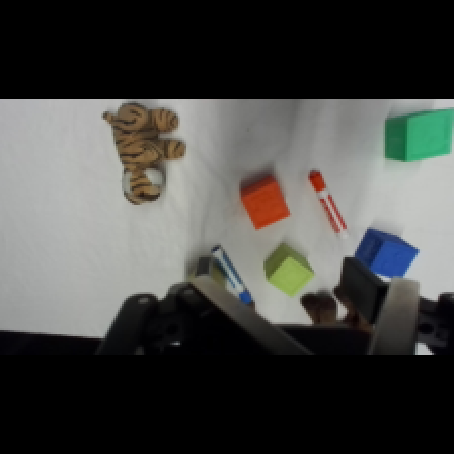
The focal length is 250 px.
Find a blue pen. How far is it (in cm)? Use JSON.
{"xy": [217, 252], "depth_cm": 42.9}
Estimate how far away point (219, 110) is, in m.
0.36
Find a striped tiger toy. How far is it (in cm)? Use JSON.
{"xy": [138, 128], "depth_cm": 31.2}
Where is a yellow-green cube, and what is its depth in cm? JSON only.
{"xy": [286, 270], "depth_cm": 39.2}
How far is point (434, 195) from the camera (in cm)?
39.3
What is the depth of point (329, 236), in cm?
42.4
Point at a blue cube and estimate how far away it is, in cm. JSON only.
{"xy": [386, 254], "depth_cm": 37.2}
